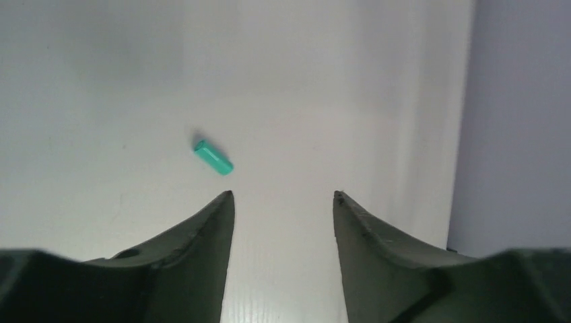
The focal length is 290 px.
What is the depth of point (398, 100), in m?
0.40
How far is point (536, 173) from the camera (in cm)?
54.2
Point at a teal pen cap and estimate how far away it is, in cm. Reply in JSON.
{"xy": [209, 154], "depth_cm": 20.9}
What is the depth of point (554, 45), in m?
0.52
